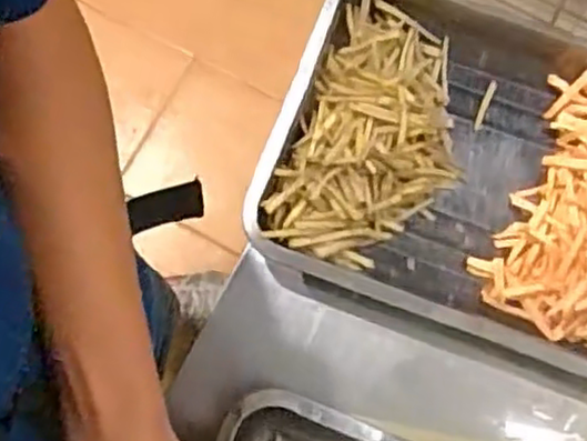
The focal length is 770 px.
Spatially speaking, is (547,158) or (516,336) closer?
(516,336)

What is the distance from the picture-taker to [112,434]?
409 mm

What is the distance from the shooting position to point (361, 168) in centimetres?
58.9

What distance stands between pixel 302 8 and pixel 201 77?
24.1 cm

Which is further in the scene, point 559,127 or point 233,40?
point 233,40

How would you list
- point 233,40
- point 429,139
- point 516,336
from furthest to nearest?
point 233,40 > point 429,139 > point 516,336

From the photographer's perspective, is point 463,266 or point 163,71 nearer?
point 463,266

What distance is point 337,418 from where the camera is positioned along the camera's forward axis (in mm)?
537

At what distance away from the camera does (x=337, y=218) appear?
1.939 ft

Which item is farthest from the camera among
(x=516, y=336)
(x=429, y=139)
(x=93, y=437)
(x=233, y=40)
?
(x=233, y=40)

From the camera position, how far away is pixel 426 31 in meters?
0.632

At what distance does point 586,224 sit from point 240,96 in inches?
37.51

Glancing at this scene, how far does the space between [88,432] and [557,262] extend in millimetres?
359

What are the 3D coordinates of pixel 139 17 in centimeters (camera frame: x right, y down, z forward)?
(-31.5, -41.5, 154.9)

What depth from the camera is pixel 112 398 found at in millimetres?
411

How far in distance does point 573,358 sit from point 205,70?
3.543 ft

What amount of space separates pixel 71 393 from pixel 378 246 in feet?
0.902

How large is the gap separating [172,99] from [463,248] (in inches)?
39.49

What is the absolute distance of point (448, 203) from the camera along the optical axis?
2.051 ft

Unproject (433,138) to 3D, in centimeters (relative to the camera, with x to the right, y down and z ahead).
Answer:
(11.2, -6.6, 61.4)

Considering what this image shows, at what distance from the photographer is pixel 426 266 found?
1.989 feet

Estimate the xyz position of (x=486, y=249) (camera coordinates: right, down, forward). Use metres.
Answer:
(0.153, 0.022, 0.614)

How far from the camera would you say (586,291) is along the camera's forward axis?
0.571 meters
